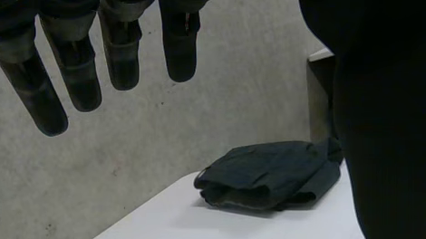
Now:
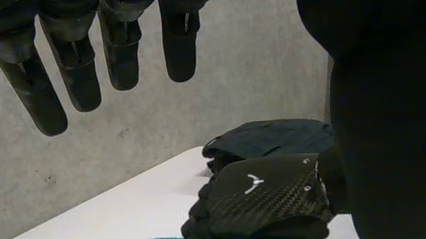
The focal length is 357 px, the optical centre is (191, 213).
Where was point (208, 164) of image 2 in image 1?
[201, 193]
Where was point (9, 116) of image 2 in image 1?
[5, 172]
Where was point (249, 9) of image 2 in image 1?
[224, 36]
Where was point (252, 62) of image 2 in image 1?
[233, 85]
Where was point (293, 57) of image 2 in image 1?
[272, 74]
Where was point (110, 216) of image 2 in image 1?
out of view
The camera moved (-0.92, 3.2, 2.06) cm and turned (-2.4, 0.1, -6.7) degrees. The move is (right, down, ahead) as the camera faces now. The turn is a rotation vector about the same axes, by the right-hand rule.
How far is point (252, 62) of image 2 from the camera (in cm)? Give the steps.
Same point in image 1: (233, 85)
Lens distortion: small
Without the rotation = (233, 85) rotated by (2.4, -0.1, 6.7) degrees = (249, 74)
Disparity in y = 74 - 62 = 12 px
Pixels from centre = 74 - 213 = -139 px
Depth = (focal length * move down - pixels from centre * move ahead) / disparity = (357 * 3.2 - (-139) * 2.06) / 12 = (1142.4 - (-286.34)) / 12 = 1428.74 / 12 = 119.1 cm
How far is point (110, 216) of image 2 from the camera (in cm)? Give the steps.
Same point in image 1: out of view, so can't triangulate
Depth: about 65.5 cm
